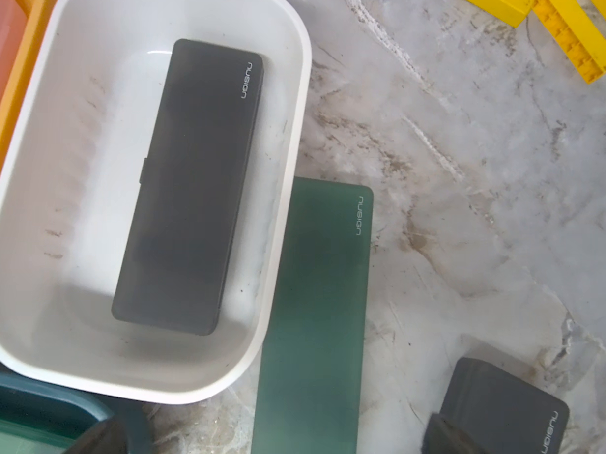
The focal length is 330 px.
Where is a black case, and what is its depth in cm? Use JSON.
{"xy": [170, 287], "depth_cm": 21.9}
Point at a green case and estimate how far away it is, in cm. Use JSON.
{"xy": [311, 356], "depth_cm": 22.1}
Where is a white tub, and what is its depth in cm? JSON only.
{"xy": [49, 260], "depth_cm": 22.7}
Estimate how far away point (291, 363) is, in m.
0.220
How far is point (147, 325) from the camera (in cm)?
21.7
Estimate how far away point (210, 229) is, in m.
0.227
